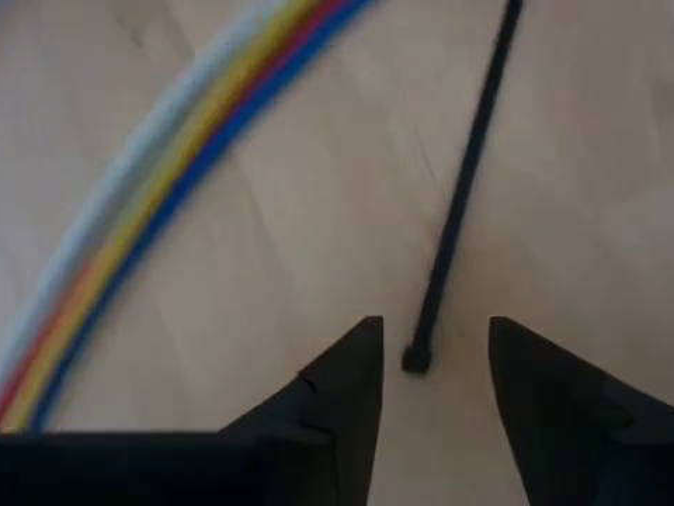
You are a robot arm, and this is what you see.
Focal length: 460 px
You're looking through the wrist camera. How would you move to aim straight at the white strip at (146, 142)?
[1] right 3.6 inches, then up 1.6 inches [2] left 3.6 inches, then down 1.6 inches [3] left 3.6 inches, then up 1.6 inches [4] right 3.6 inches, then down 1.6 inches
3
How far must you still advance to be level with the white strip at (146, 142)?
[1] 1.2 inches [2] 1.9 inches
2
